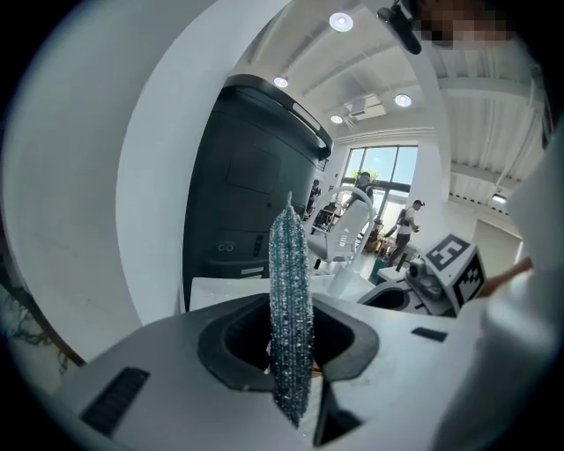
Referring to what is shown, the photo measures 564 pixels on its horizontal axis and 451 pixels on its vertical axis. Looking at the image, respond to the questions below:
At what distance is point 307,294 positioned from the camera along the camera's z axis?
2.75 inches

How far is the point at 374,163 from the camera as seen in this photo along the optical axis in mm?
4794

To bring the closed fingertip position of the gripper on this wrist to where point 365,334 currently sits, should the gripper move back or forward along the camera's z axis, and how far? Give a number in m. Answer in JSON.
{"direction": "back", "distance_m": 0.068}

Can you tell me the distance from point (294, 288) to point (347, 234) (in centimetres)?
114.4

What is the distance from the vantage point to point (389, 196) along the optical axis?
4.313m

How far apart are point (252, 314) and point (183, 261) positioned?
1.255ft

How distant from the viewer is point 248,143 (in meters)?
0.337

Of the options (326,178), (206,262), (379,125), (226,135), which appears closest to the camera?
(226,135)

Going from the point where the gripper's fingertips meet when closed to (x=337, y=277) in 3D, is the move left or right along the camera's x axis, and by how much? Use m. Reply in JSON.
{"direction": "right", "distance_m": 0.182}

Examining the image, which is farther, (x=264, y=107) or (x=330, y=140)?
(x=330, y=140)

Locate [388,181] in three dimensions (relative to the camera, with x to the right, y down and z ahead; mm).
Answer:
(4124, -1718, 4308)

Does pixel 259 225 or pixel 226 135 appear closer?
pixel 226 135

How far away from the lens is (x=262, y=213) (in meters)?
0.447

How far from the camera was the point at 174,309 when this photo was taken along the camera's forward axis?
0.201m

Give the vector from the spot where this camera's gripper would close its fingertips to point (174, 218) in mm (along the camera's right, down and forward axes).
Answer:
(-202, -65, 87)

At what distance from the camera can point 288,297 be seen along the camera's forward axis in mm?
68

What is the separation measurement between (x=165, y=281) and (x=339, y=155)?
7587 mm

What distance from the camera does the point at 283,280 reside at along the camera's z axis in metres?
0.071

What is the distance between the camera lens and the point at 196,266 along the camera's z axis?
0.359 m

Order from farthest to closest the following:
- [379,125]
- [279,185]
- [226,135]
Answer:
[379,125], [279,185], [226,135]

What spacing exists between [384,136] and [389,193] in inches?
93.78

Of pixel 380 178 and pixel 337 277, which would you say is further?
pixel 380 178

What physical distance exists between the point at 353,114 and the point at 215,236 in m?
6.661

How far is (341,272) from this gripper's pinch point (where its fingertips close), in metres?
0.384

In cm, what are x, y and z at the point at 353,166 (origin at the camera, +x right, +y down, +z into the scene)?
(338.9, -283.2, 568.2)

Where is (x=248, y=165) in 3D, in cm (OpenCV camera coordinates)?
(-10.4, -17.3, 36.1)

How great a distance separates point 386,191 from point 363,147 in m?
2.487
